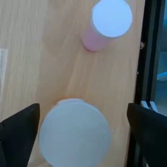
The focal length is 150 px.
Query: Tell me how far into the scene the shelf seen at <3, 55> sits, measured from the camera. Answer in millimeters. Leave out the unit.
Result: 148
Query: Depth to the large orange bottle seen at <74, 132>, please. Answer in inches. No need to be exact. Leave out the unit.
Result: 4
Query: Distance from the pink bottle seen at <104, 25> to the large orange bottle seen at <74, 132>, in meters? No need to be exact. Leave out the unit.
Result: 0.07
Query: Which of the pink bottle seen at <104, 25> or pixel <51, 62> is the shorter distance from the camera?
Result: pink bottle seen at <104, 25>
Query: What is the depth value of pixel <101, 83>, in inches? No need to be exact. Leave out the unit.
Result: 6
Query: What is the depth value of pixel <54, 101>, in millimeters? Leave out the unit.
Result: 157
